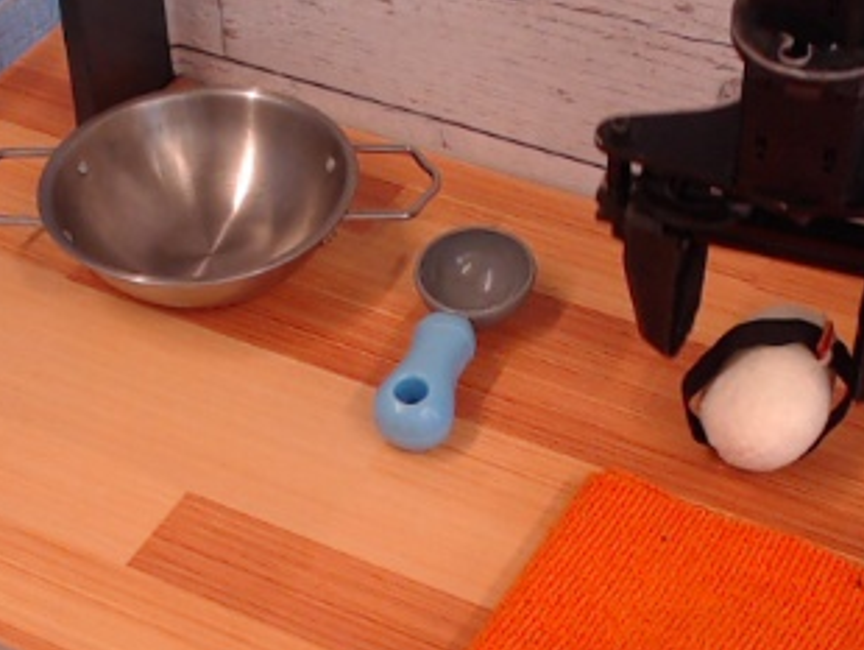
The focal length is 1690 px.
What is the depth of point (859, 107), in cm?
38.5
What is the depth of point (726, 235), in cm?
43.9
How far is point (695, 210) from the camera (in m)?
0.437
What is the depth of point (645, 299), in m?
0.456
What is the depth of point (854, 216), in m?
0.410
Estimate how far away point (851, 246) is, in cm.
42.6
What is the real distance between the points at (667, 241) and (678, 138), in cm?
2.6
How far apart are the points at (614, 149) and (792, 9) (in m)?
0.069
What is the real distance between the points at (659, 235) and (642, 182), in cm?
1.4
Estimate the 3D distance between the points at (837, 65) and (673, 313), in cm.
9.9
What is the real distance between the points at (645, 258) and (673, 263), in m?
0.008
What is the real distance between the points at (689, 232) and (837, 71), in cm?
7.4
